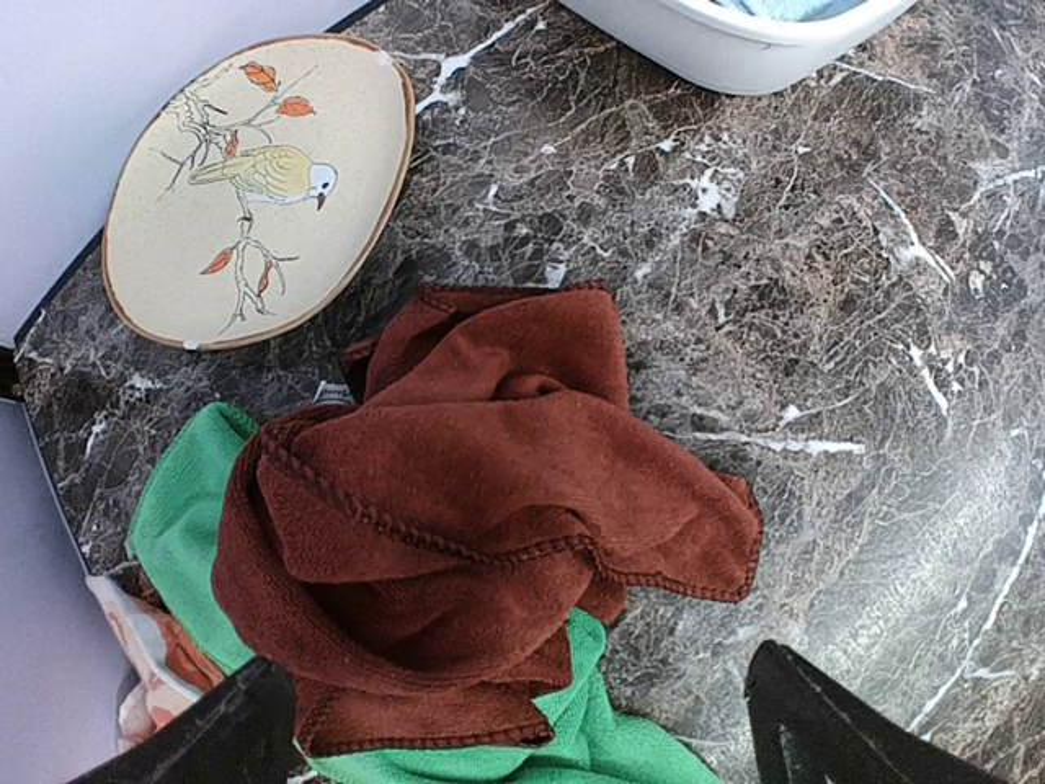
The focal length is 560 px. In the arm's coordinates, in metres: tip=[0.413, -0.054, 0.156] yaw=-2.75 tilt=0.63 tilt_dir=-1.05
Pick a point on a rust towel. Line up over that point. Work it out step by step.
Rust towel: pixel (415, 538)
Going straight down, the gripper lands at: (546, 611)
Error right in the image ≈ -0.033 m
Error up in the image ≈ 0.028 m
Image right, in the arm's axes = (cos(yaw), sin(yaw)) = (cos(-2.75), sin(-2.75)) = (-0.924, -0.382)
Image up, in the arm's axes = (-sin(yaw), cos(yaw)) = (0.382, -0.924)
Move = error right · image right + error up · image up = -0.033 · (-0.924, -0.382) + 0.028 · (0.382, -0.924) = (0.041, -0.013) m
Target = tip + move = (0.413, -0.054) + (0.041, -0.013) = (0.454, -0.067) m
Length of the move = √(0.041² + (-0.013)²) = 0.043 m
Lined up before the move (within 0.02 m)? 0.043 ≥ 0.02, so no
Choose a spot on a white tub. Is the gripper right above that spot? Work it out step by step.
White tub: pixel (724, 49)
Going straight down, the gripper lands at: (546, 611)
Error right in the image ≈ 0.090 m
Error up in the image ≈ 0.225 m
Image right, in the arm's axes = (cos(yaw), sin(yaw)) = (cos(-2.75), sin(-2.75)) = (-0.924, -0.382)
Image up, in the arm's axes = (-sin(yaw), cos(yaw)) = (0.382, -0.924)
Move = error right · image right + error up · image up = 0.090 · (-0.924, -0.382) + 0.225 · (0.382, -0.924) = (0.003, -0.242) m
Target = tip + move = (0.413, -0.054) + (0.003, -0.242) = (0.416, -0.296) m
Length of the move = √(0.003² + (-0.242)²) = 0.242 m
Lined up (within 0.02 m)? 0.242 ≥ 0.02, so no
